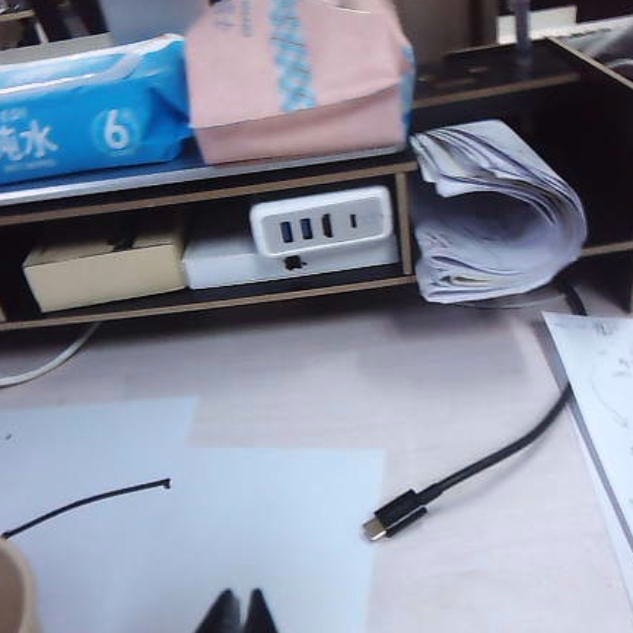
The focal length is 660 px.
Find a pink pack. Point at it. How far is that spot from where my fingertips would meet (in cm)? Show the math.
Where the fingertips would meet: pixel (246, 598), depth ≈ 9.6 cm
Pink pack: pixel (295, 73), depth ≈ 32.5 cm
Forward = object depth - fingertip depth = 32.5 - 9.6 = 22.9 cm
Right of the fingertips ≈ 0.2 cm
Down from the fingertips ≈ -16.8 cm
Distance = sqrt(forward^2 + right^2 + down^2) = sqrt(22.9^2 + 0.2^2 + (-16.8)^2) = 28.4 cm
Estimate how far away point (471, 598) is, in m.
0.25
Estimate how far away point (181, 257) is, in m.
0.40
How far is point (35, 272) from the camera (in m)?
0.39
